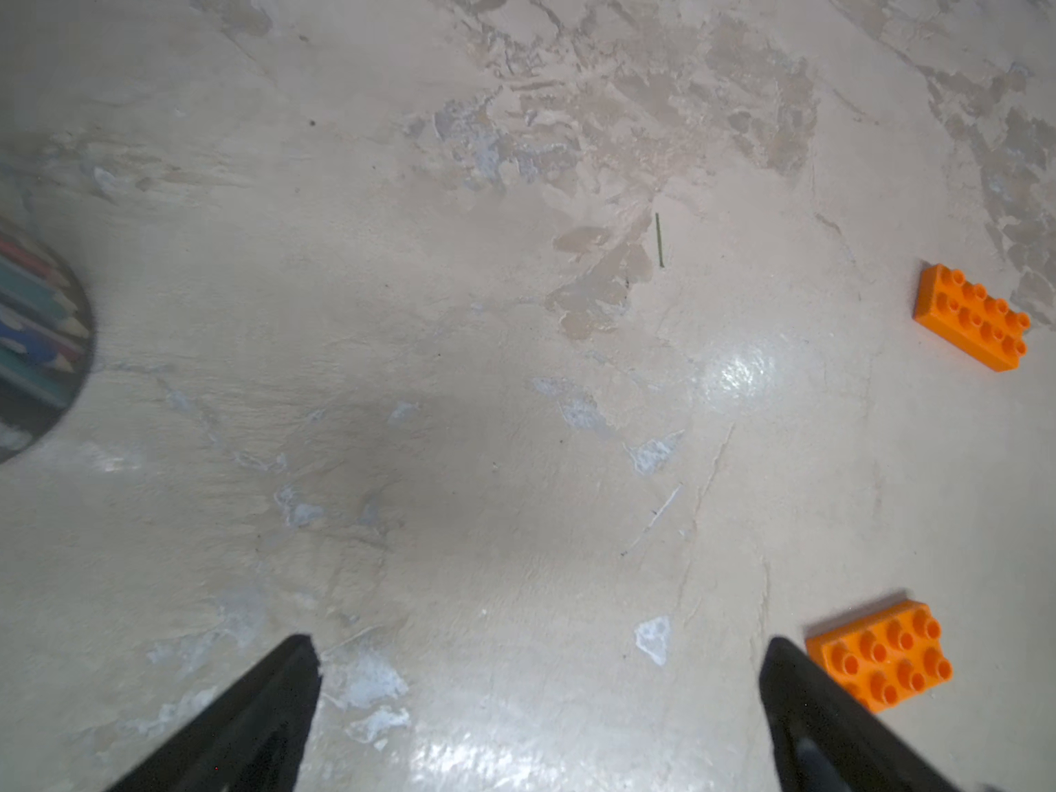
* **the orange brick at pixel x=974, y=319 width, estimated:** 3.3 centimeters
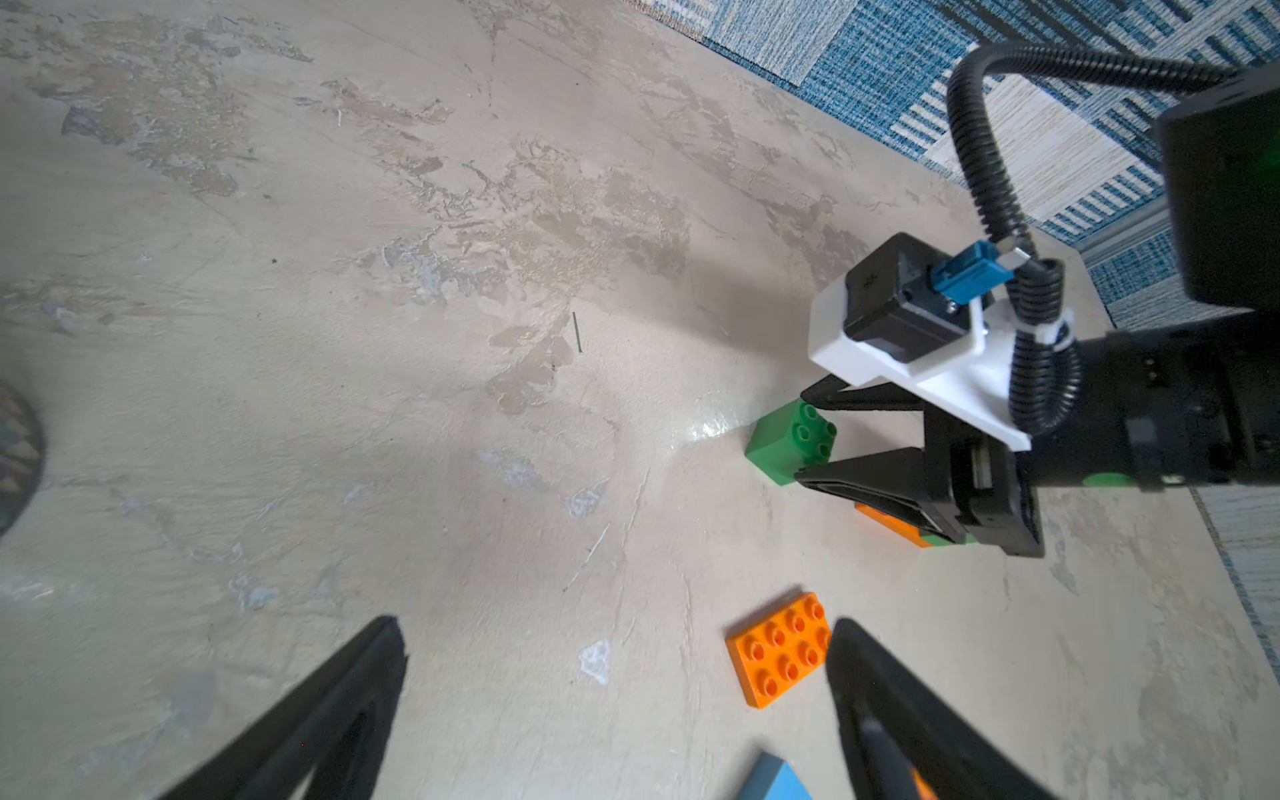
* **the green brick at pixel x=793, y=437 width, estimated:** 4.8 centimeters
